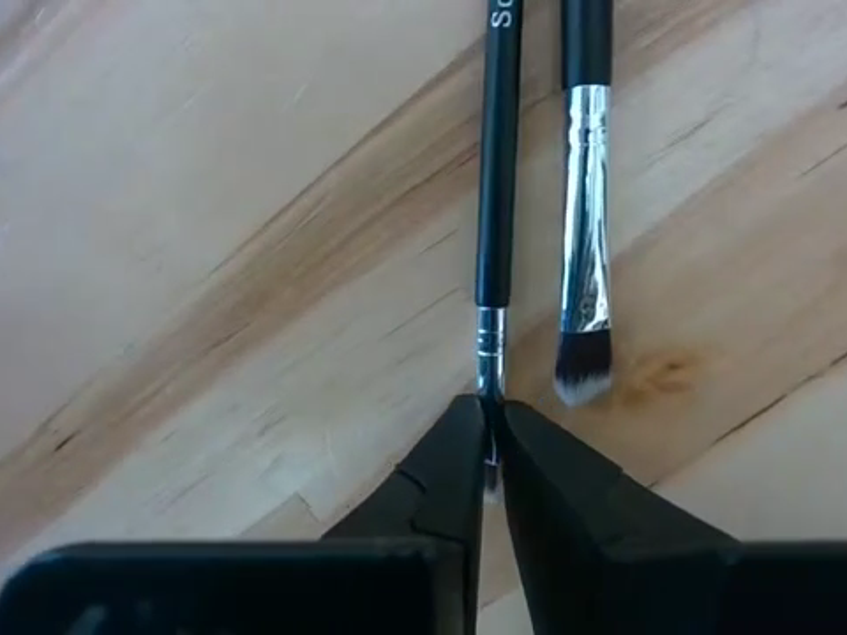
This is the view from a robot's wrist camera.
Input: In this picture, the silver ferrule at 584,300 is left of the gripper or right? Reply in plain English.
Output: Right, no doubt.
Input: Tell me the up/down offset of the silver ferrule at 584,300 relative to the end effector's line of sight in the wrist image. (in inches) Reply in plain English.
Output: Looks like 1.1 inches up.
